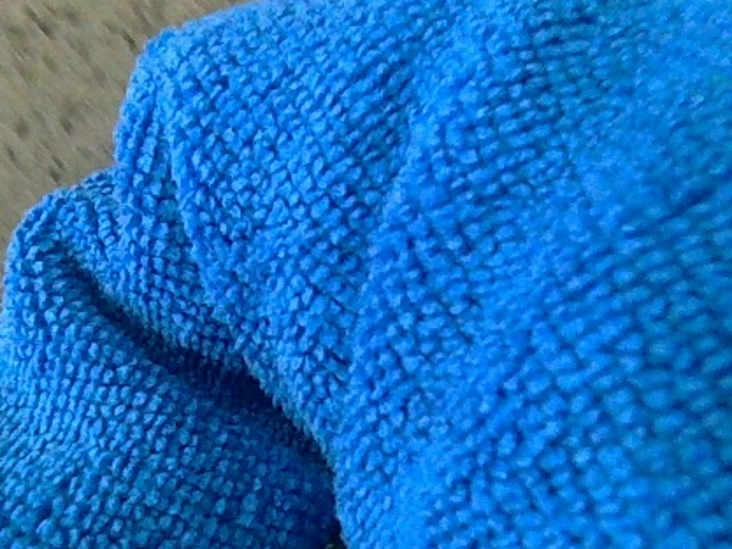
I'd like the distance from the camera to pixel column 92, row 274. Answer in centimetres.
8.1

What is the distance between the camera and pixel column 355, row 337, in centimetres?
6.6

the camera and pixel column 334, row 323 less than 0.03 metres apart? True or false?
false

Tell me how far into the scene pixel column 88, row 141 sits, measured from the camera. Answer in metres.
0.105

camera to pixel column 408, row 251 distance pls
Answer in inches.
2.5

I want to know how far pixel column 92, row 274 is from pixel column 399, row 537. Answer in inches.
1.8

